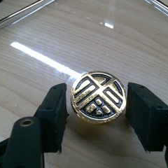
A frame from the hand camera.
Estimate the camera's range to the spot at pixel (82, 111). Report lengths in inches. roughly 3 inches
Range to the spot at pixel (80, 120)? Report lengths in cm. roughly 11 centimetres
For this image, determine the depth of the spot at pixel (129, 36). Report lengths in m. roughly 0.15 metres
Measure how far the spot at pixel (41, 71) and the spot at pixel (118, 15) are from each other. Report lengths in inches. roughly 4 inches
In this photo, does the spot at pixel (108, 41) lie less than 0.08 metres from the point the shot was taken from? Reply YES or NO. NO
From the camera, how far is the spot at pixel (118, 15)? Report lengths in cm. roughly 16 centimetres
